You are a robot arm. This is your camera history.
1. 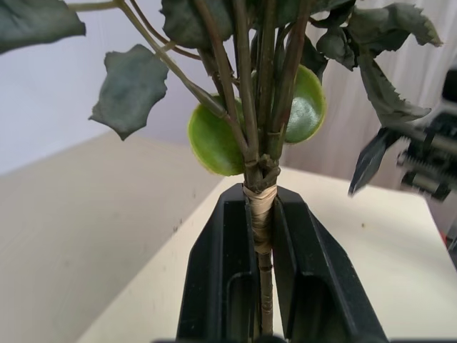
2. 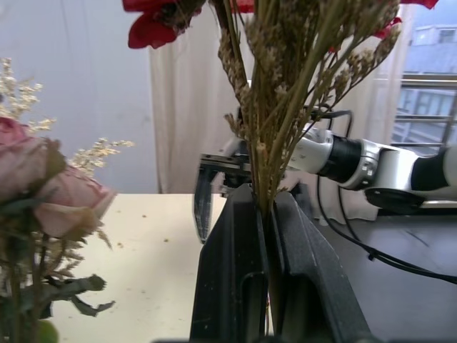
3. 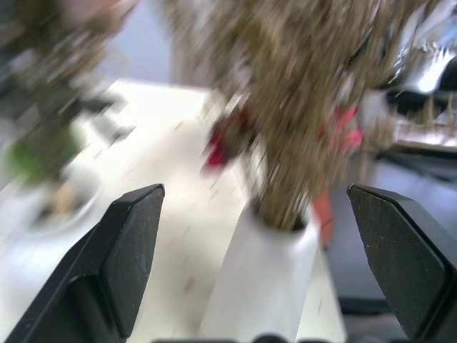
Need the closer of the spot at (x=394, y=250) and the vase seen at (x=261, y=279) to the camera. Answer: Looks like the spot at (x=394, y=250).
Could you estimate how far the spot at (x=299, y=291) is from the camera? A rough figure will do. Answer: 0.17 m.
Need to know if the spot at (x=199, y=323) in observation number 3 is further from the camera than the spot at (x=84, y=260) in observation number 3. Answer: yes
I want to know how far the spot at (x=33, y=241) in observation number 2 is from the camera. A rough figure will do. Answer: 0.15 m.
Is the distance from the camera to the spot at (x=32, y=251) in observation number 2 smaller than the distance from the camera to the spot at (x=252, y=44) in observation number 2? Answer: no
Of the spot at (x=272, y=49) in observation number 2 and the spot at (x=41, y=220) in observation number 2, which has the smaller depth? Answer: The closer one is the spot at (x=272, y=49) in observation number 2.
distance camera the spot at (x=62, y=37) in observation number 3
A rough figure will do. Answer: 0.14 m from the camera.
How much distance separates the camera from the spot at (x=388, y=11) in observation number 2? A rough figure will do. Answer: Around 0.08 m.
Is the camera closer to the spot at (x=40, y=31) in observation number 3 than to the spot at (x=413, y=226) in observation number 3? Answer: no
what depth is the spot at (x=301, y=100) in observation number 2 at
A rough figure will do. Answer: Close to 0.07 m.
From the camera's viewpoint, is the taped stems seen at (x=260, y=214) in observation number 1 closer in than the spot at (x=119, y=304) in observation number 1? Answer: yes
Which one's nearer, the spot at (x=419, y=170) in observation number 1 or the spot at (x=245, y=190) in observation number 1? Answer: I'd say the spot at (x=245, y=190) in observation number 1.
